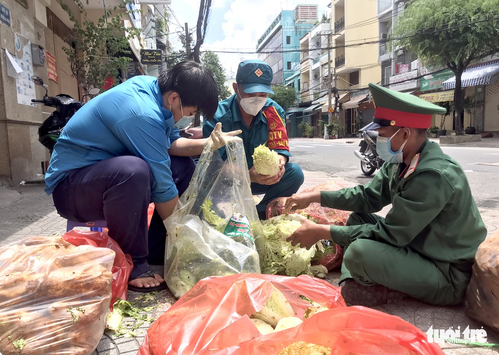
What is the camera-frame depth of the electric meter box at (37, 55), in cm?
617.6
